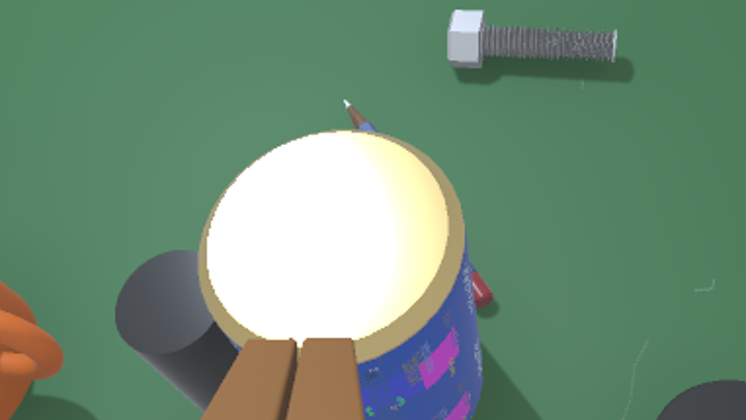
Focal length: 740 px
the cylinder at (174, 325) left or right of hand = left
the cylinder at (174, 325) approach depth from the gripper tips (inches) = 4
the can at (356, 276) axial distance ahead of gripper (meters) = 0.08
